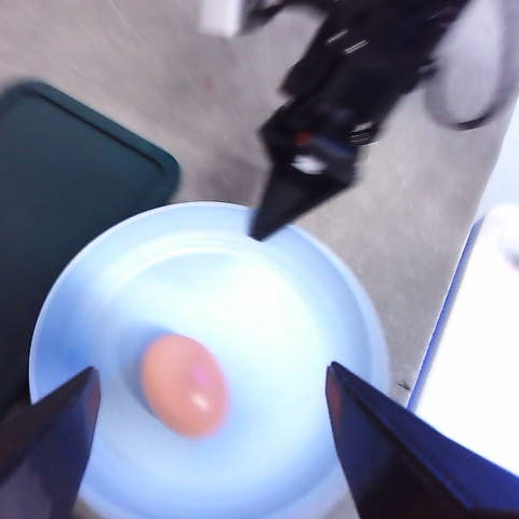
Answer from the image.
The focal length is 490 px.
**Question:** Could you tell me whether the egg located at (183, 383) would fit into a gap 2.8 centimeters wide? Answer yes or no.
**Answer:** no

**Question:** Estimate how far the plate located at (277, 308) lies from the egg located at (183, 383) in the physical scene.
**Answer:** 89 millimeters

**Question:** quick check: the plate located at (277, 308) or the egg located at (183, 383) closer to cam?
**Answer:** the egg

